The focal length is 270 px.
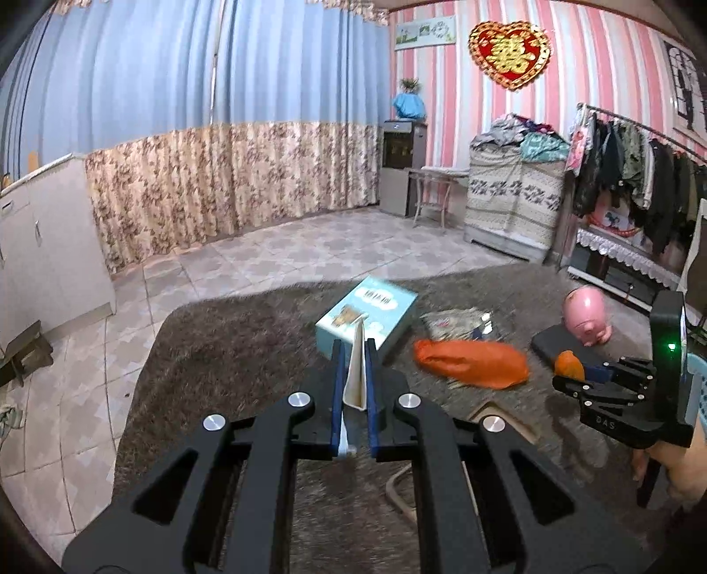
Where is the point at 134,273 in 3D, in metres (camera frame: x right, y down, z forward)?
(-1.591, -0.053, 1.519)

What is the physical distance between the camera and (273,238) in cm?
210.6

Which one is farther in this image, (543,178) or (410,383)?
(543,178)

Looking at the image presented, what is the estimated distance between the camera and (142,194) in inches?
56.66

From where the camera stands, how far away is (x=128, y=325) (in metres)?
1.031

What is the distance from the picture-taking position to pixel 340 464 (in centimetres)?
18.7

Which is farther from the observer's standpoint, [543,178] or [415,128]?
[415,128]

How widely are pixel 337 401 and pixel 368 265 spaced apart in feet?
5.322

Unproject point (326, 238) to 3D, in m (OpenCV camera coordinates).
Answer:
(-0.203, -0.330, 2.094)

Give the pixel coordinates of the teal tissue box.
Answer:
[366,315]

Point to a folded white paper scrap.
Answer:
(356, 375)

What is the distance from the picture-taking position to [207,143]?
1637 millimetres

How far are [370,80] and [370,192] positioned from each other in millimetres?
1285

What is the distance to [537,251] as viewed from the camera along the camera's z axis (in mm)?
1707

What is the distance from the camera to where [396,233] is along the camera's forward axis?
2252 millimetres

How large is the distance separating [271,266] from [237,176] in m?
0.891

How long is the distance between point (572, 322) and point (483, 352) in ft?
0.587

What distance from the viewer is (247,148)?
1887 mm

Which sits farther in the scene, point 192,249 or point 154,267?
point 192,249
